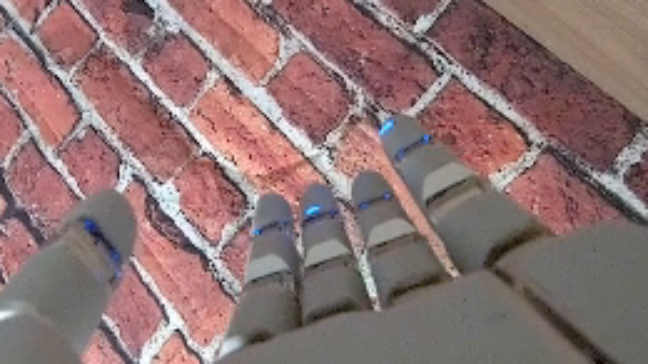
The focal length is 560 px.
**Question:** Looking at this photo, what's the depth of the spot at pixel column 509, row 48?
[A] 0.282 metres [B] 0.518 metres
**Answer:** [B] 0.518 metres

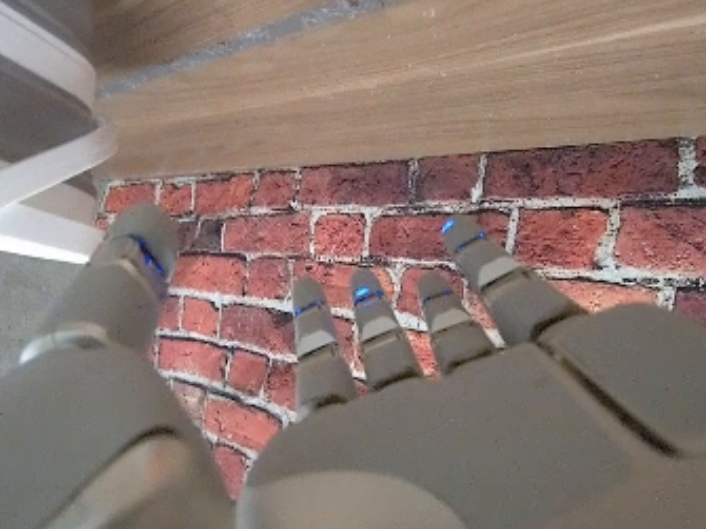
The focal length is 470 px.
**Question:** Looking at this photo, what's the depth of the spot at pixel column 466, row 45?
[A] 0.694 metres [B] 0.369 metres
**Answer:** [B] 0.369 metres

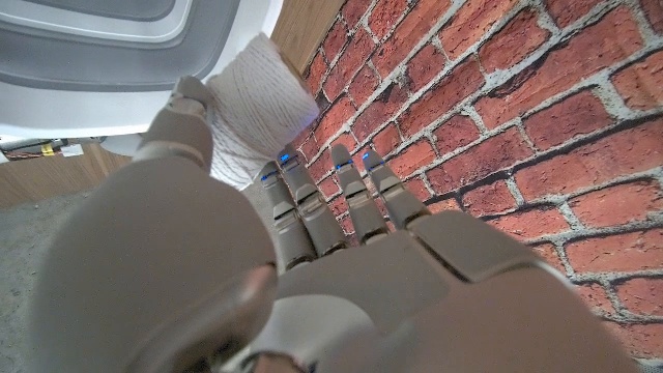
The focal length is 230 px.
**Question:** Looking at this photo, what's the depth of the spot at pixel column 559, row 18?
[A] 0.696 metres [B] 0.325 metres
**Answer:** [B] 0.325 metres

